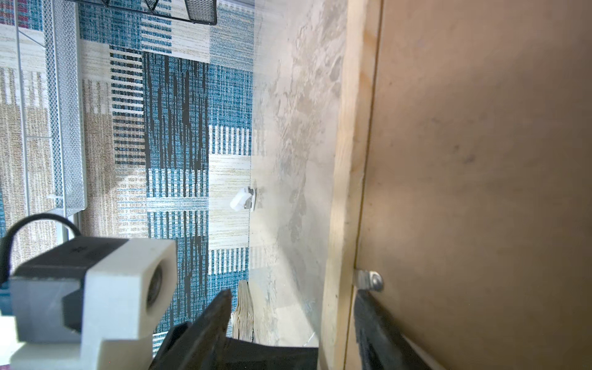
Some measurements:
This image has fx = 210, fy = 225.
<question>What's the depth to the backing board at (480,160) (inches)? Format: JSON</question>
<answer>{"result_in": 2.1}</answer>
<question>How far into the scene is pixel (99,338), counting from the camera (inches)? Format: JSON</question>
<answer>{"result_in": 3.0}</answer>
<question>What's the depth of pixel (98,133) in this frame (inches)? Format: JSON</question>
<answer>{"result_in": 18.6}</answer>
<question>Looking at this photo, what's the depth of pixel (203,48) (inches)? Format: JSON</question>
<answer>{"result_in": 20.3}</answer>
